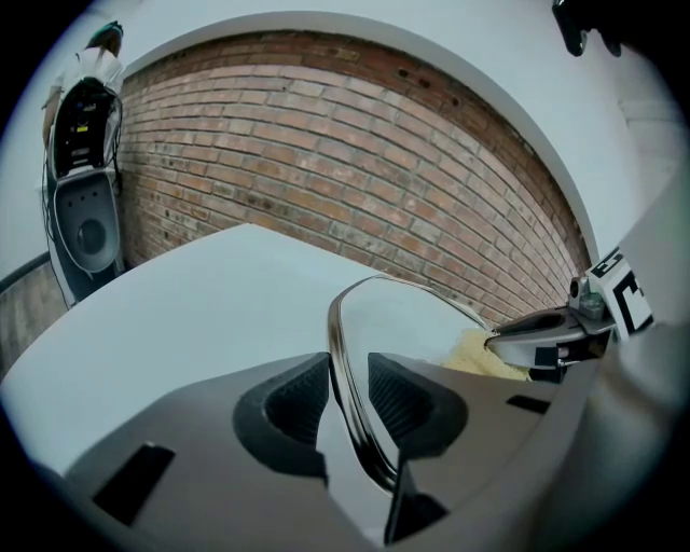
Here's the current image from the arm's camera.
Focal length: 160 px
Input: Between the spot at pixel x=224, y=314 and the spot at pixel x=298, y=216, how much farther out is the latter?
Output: 36.0 centimeters
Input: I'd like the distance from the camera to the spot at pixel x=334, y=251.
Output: 55.5 centimeters
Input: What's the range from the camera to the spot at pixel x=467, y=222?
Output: 48.9 centimeters
